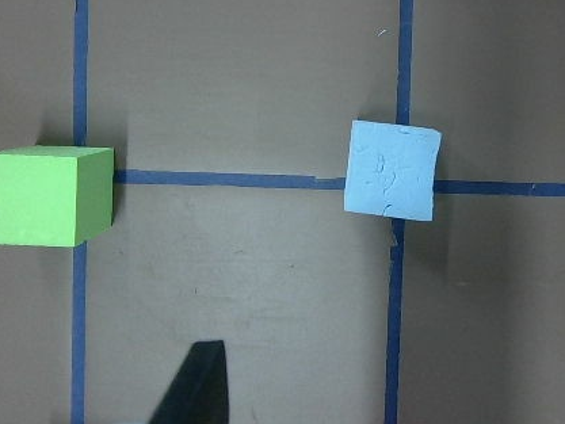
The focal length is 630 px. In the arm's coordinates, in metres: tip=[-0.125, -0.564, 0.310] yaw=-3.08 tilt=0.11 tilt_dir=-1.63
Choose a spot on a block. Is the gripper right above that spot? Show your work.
Block: pixel (46, 191)
Going straight down, the gripper lands at: (382, 212)
Error right in the picture ~ -0.220 m
Error up in the picture ~ 0.018 m
Picture right, in the arm's axes = (cos(yaw), sin(yaw)) = (cos(-3.08), sin(-3.08)) = (-0.998, -0.062)
Picture up, in the arm's axes = (-sin(yaw), cos(yaw)) = (0.062, -0.998)
Move = error right * picture right + error up * picture up = -0.220 * (-0.998, -0.062) + 0.018 * (0.062, -0.998) = (0.221, -0.004) m
Target = tip + move = (-0.125, -0.564) + (0.221, -0.004) = (0.096, -0.568) m
Distance to move = sqrt(0.221**2 + (-0.004)**2) = 0.221 m
Lined up (within 0.02 m)? 0.221 >= 0.02, so no
